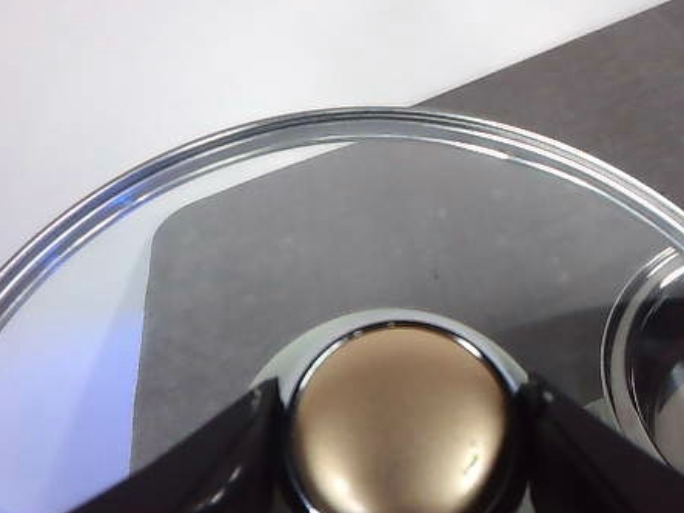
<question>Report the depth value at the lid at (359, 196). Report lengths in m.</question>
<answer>The camera is 0.840 metres from the lid at (359, 196).</answer>
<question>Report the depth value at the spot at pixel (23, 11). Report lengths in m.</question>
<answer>The camera is 0.754 metres from the spot at pixel (23, 11).</answer>
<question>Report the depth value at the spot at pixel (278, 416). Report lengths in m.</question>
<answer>The camera is 0.122 metres from the spot at pixel (278, 416).</answer>
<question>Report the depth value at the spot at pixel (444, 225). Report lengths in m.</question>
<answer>The camera is 0.751 metres from the spot at pixel (444, 225).</answer>
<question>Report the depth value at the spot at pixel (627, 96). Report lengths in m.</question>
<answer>The camera is 0.768 metres from the spot at pixel (627, 96).</answer>
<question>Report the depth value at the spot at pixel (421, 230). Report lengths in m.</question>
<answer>The camera is 0.760 metres from the spot at pixel (421, 230).</answer>
